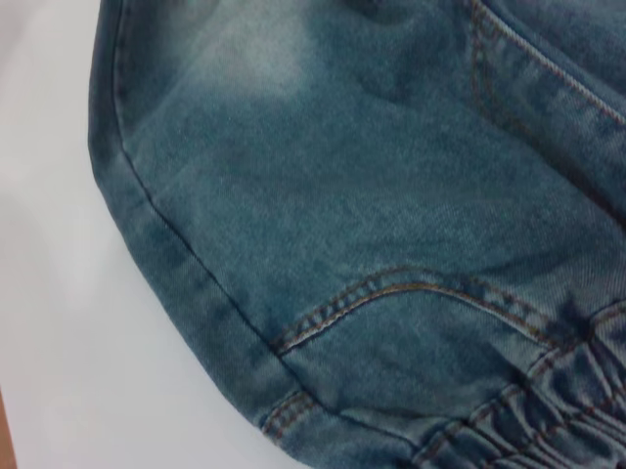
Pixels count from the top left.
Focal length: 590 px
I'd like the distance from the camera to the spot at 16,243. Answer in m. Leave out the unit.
0.344
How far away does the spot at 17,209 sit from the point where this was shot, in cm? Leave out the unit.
35.7
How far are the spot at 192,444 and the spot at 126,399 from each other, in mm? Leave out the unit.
42
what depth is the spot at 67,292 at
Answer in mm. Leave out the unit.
313
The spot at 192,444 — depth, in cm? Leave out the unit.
24.8
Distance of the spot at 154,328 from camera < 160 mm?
No.
